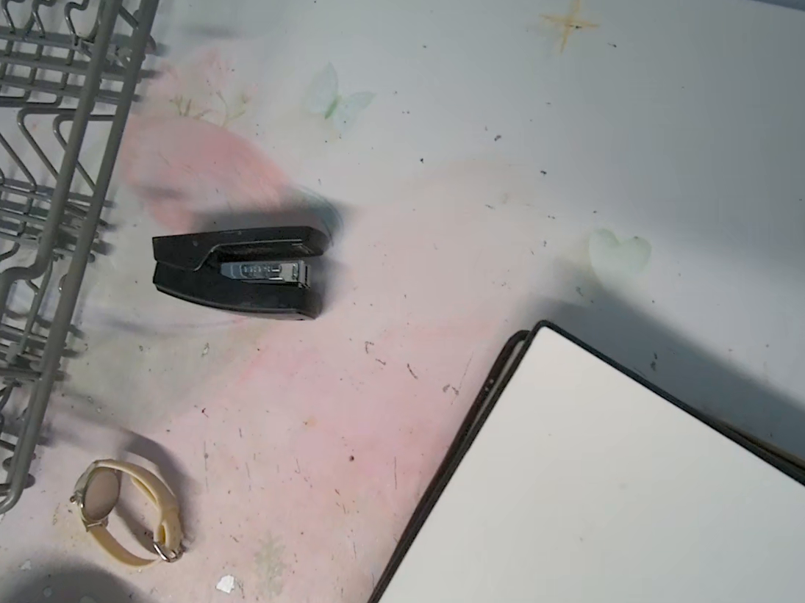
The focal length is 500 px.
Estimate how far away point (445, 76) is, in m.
0.30
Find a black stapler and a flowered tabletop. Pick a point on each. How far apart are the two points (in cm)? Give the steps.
Black stapler: at (239, 274), depth ~ 29.4 cm
Flowered tabletop: at (552, 145), depth ~ 28.9 cm
Difference across the image ~ 19.7 cm
Depth difference = 29.4 - 28.9 = 0.5 cm
Total distance = sqrt(difference across the image**2 + depth difference**2) = sqrt(19.7**2 + 0.5**2) = 19.7 cm
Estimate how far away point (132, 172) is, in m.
0.34
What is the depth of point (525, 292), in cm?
28.5
